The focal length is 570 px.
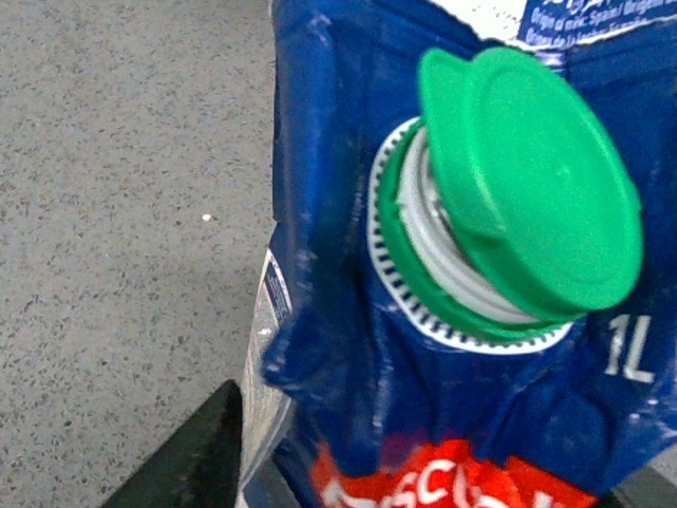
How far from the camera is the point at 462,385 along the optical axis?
67mm

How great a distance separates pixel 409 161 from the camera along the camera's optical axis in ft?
0.210

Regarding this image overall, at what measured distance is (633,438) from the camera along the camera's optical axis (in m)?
0.064

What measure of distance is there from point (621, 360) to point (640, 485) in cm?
1.9

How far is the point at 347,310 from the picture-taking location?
0.219 feet

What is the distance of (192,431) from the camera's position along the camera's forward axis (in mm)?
82

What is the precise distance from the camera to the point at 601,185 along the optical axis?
6.6 cm

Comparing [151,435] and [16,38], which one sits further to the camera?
[16,38]

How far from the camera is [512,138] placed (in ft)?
0.207

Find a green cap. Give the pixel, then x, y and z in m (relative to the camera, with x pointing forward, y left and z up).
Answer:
(527, 195), at (0.061, -0.020, 0.006)

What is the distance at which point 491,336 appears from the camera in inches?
2.52

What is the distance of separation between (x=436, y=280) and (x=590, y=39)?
0.143 feet

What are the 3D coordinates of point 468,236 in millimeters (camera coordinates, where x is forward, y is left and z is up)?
(60, -13, 2)

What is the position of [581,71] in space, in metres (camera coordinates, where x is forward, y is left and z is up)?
(0.080, -0.033, 0.025)

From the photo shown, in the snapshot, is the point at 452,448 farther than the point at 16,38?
No

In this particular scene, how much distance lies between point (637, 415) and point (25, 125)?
0.329 m

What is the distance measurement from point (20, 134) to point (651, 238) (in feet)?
1.047

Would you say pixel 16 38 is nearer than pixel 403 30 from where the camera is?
No
